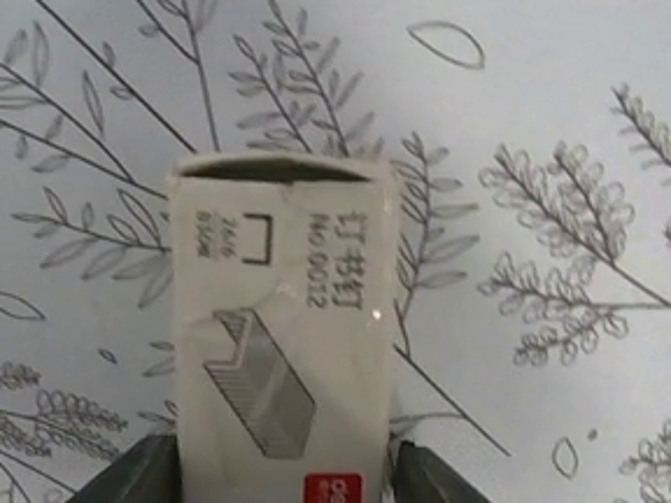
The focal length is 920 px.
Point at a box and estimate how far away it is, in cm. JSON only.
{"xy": [285, 238], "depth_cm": 12.0}
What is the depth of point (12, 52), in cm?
13.0
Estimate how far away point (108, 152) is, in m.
0.134
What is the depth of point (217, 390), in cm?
12.9
